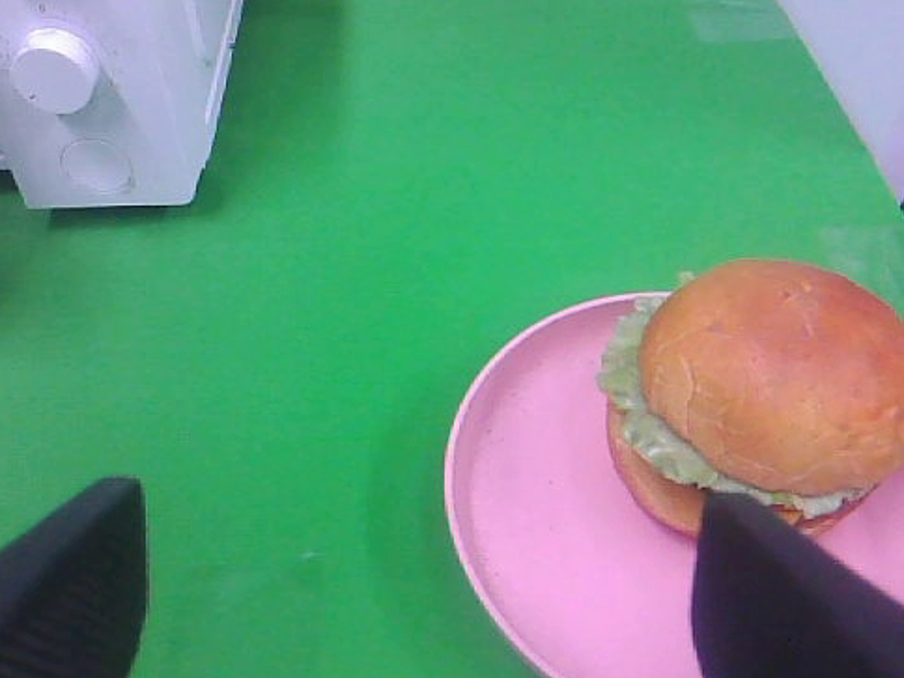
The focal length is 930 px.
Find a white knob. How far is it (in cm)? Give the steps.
Pixel: (53, 70)
Edge pixels: (38, 107), (75, 33)
Size in the image = sqrt((75 - 38)**2 + (107 - 33)**2) = 83 px
Real size ~ 3.8 cm
Distance from the camera = focal length * real size / size in the image = 930 * 3.8 / 83 = 42.6 cm
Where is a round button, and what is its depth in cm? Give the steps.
Pixel: (96, 163)
Edge pixels: (62, 167), (131, 167)
Size in the image = 131 - 62 = 69 px
Real size ~ 3.5 cm
Distance from the camera = focal length * real size / size in the image = 930 * 3.5 / 69 = 47.2 cm
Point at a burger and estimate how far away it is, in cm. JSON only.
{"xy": [768, 381], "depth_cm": 32.2}
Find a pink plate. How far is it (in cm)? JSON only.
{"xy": [581, 578], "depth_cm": 36.6}
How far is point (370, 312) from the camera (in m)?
0.47
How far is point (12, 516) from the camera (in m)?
0.39
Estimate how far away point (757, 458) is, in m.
0.32
